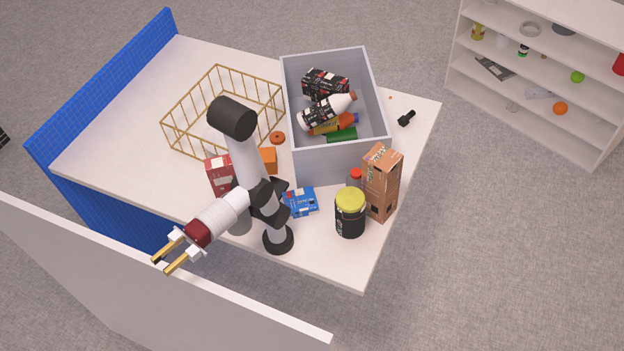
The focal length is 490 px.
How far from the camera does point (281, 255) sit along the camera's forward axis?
49.70 inches

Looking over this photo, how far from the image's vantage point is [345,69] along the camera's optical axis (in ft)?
5.056

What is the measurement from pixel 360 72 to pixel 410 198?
999 mm

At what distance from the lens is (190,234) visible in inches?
36.05

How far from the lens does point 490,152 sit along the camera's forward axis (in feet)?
8.330

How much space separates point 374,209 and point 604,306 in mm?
1356

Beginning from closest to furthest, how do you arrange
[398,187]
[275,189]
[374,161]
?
1. [374,161]
2. [398,187]
3. [275,189]

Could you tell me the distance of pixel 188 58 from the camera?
1.770 meters

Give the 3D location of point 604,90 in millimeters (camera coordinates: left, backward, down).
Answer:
(-1361, -2283, -398)

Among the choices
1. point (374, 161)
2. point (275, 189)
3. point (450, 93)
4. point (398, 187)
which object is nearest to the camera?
point (374, 161)

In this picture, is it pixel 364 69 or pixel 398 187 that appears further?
pixel 364 69

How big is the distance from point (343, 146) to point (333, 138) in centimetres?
15.7

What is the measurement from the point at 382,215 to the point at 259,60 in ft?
2.595

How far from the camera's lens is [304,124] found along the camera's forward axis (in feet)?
4.562

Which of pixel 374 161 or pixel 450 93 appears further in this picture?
pixel 450 93

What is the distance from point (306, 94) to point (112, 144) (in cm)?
62.9

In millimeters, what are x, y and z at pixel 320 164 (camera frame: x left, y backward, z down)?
(-21, -1305, -31)

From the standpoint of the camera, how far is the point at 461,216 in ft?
7.603

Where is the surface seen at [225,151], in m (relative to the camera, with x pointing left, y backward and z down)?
(0.261, -1.475, -0.072)

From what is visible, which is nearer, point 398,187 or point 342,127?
point 398,187

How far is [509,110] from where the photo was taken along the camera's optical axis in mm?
2678

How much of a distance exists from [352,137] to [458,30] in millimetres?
1454

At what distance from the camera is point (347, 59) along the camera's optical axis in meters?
1.511
